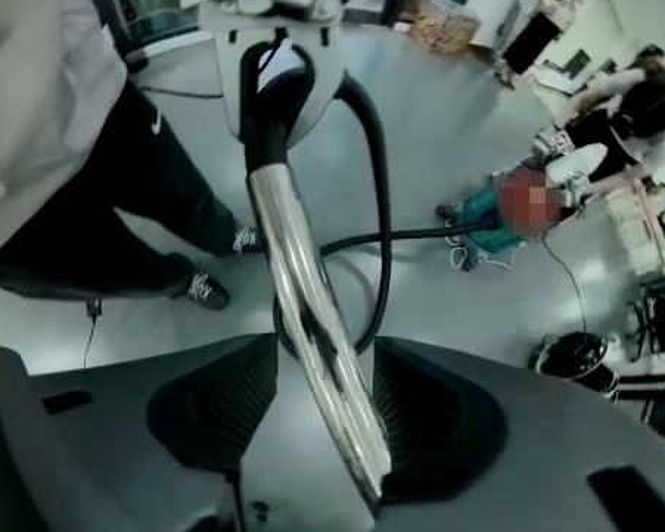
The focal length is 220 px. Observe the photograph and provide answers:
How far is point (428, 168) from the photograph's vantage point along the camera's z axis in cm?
115.4

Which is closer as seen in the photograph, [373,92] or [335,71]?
[335,71]

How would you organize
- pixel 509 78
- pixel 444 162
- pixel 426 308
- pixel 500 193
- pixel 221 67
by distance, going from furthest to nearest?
pixel 509 78 → pixel 444 162 → pixel 426 308 → pixel 500 193 → pixel 221 67

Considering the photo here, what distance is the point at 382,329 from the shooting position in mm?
920

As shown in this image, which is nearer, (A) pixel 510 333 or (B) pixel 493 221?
(B) pixel 493 221

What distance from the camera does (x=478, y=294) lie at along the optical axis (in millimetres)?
1031

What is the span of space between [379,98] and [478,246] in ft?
3.73

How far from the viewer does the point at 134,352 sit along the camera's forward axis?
27.96 inches

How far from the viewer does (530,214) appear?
0.68 metres

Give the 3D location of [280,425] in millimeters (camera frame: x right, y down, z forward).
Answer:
(-186, 608, 764)

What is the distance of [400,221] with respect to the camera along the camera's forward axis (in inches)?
40.88

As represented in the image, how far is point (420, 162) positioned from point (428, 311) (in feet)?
2.68

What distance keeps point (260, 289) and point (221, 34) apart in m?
0.84

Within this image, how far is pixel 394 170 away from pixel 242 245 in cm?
85.6

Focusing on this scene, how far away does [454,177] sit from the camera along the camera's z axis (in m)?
1.18

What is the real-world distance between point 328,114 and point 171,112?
0.97 metres

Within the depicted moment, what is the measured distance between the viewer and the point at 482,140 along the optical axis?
1338mm

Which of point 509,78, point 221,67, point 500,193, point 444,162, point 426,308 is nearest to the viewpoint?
point 221,67

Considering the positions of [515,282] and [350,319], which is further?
[515,282]

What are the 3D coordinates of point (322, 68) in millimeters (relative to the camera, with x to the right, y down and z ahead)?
(-6, -146, 128)

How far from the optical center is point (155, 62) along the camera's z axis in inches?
40.04

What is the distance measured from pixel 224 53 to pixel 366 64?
188.9cm

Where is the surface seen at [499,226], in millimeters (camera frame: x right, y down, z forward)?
(678, -141, 785)
